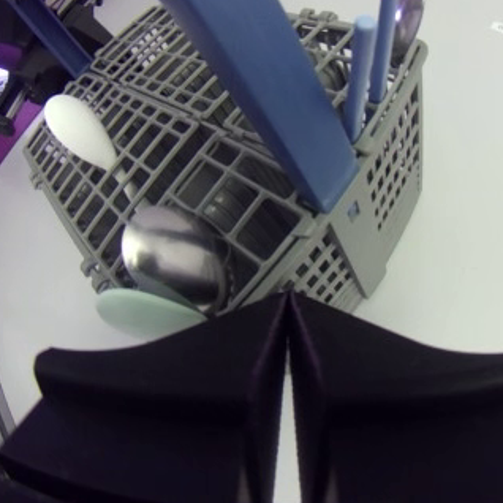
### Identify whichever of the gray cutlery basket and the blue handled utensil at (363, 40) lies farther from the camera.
the gray cutlery basket

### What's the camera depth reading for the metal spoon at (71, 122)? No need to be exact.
roughly 130mm

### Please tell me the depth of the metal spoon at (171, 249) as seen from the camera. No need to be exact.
roughly 82mm

